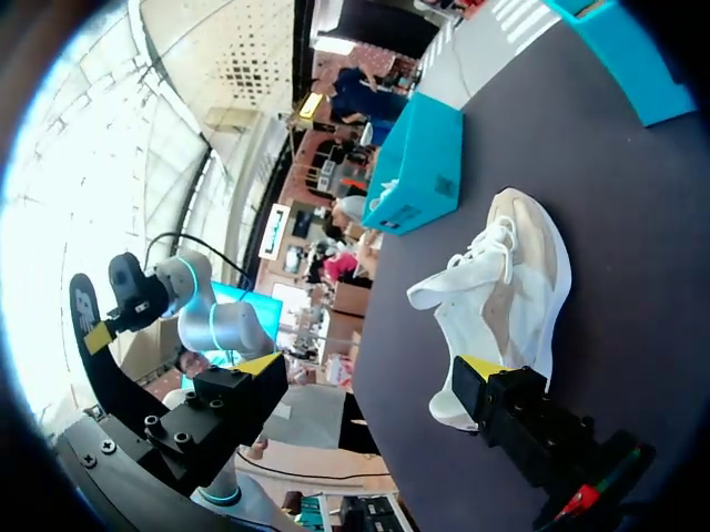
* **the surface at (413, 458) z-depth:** 36.2 centimeters
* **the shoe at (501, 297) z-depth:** 17.6 centimeters
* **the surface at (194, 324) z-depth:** 36.2 centimeters
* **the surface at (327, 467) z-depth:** 230.8 centimeters
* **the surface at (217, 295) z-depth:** 139.0 centimeters
